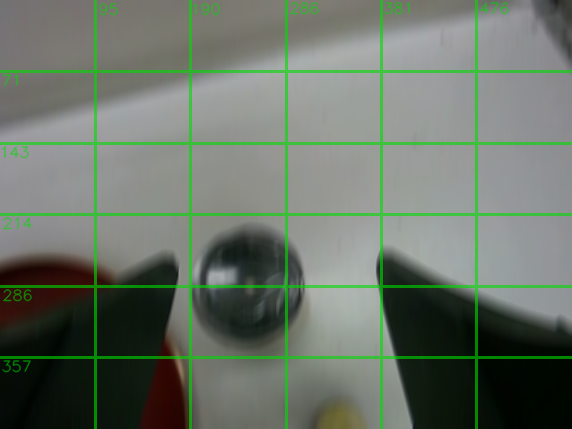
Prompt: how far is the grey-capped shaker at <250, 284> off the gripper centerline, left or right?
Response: Left by 1.5 centimetres.

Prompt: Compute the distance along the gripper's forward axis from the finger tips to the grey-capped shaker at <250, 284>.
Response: 1.5 centimetres.

